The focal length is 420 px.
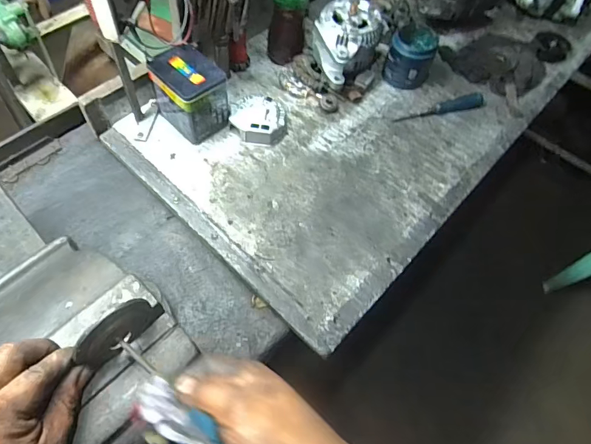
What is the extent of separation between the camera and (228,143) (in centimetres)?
79.5

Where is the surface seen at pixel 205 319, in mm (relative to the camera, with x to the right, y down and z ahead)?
(-142, 152, 661)

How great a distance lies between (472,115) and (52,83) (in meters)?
0.962

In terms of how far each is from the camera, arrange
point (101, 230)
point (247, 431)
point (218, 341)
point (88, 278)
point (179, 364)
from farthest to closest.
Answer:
point (101, 230) > point (218, 341) > point (88, 278) > point (179, 364) > point (247, 431)

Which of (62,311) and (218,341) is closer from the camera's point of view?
(62,311)

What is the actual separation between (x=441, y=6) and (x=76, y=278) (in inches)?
36.19

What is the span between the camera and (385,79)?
0.921m

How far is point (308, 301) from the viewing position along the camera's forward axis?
663mm

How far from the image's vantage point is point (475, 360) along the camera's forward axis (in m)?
1.671

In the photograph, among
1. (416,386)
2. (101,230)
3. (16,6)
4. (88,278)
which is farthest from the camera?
(416,386)

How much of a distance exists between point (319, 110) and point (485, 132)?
1.110ft

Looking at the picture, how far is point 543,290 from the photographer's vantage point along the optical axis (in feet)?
5.985

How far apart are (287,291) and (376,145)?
34.6 centimetres

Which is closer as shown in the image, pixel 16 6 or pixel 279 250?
pixel 279 250

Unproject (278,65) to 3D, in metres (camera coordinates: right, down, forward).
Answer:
(-0.038, -0.346, 0.902)

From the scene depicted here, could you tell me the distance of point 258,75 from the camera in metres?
0.890

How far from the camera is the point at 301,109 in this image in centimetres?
85.2

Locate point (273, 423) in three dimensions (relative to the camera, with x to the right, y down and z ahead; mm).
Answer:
(-14, 121, 262)

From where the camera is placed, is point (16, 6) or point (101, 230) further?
point (16, 6)

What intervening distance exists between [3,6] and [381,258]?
0.887 meters

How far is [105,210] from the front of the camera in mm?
742

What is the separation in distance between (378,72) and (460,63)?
18.7 centimetres

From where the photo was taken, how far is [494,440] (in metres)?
1.606
